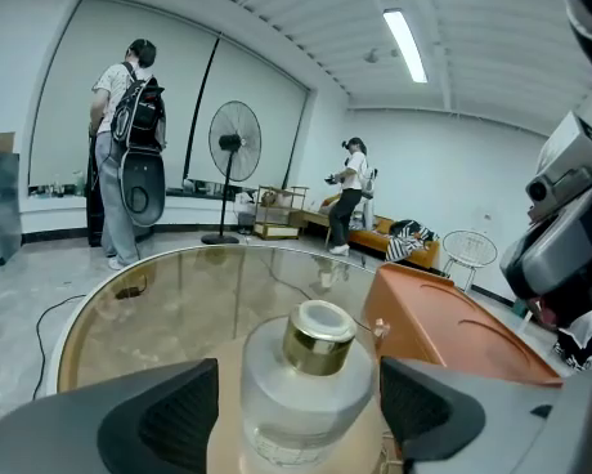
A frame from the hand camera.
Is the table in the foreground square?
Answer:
No, the table has a rounded edge rather than a square one.
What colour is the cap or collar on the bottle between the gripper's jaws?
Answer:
Gold and white
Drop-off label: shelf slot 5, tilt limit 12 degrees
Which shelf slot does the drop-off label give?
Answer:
The drop-off label gives shelf slot 5.
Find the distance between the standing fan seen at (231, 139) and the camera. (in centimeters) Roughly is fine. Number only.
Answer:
187
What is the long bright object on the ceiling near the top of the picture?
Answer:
It is a fluorescent-style ceiling light.
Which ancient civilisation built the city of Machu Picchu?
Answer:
Machu Picchu was built by the Inca civilisation.
